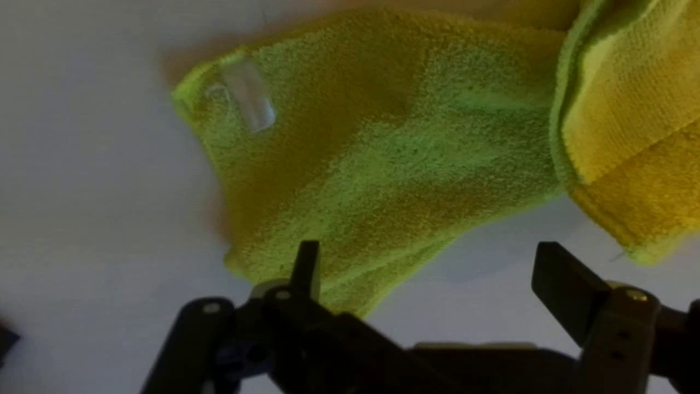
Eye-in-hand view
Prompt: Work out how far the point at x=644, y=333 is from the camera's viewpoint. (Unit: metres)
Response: 0.091 m, roughly.

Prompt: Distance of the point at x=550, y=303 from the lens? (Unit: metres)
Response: 0.147 m or so.

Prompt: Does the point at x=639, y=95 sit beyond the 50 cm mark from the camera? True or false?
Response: false

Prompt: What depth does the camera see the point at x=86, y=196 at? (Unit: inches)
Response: 10.7 in from the camera.

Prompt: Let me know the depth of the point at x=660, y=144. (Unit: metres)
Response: Somewhere near 0.191 m.

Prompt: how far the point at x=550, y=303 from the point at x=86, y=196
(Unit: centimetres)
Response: My estimate is 28.5 cm.

